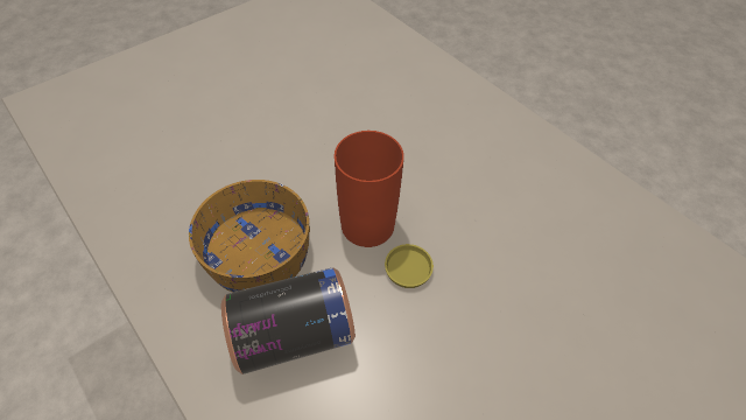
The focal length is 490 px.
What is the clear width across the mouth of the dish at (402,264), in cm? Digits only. 4.9
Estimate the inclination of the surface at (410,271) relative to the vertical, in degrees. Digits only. 90
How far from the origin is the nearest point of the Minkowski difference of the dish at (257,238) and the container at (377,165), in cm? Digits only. 3.3
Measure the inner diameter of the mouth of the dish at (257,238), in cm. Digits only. 11.7
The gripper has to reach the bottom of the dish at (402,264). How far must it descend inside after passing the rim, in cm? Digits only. 0.7
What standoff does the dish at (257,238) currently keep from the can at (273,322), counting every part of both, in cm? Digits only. 1.0
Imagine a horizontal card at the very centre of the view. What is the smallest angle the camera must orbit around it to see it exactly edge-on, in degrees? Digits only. 54
